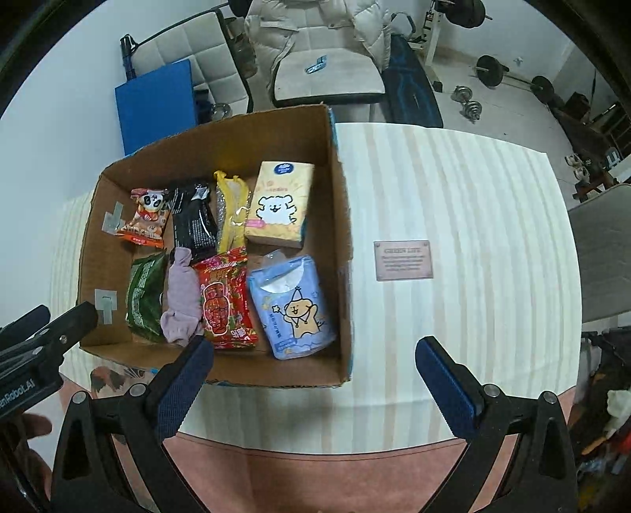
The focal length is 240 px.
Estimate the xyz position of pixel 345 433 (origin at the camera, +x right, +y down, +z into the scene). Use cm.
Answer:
(3.9, 20.0, 24.2)

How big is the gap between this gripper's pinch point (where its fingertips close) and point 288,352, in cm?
11.0

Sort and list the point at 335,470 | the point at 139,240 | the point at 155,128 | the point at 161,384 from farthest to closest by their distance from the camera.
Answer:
1. the point at 155,128
2. the point at 139,240
3. the point at 335,470
4. the point at 161,384

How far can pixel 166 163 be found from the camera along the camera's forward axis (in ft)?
0.827

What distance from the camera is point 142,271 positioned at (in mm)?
258

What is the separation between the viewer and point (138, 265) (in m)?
0.270

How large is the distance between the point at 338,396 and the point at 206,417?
181 millimetres

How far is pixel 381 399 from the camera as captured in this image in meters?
0.246

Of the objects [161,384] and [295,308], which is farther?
[295,308]

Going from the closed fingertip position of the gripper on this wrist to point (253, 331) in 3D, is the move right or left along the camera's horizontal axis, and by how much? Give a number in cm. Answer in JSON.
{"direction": "left", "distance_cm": 6.2}

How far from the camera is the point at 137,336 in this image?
280 mm

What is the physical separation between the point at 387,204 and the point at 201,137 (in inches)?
9.29

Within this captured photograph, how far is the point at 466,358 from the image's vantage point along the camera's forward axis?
243 mm

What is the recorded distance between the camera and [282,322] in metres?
0.232

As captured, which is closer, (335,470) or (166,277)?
(335,470)

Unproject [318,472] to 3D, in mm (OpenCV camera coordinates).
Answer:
(7, 266, 233)

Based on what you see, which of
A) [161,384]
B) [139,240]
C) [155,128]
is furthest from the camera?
[155,128]

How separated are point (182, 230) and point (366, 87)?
795 millimetres

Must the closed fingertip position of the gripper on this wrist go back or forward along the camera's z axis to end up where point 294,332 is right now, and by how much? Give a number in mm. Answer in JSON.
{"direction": "forward", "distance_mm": 103}

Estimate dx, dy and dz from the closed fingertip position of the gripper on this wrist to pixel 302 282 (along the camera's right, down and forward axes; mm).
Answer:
(-11, -22, 107)

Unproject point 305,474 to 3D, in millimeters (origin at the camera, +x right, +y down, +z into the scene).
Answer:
(-10, 270, 233)

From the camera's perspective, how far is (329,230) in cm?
27.7

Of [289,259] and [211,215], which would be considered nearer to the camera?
[289,259]

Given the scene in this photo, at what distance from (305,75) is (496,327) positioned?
96.0cm

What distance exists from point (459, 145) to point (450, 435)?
1.369ft

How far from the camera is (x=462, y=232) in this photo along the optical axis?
0.271 m

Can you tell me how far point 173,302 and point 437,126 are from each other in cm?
130.0
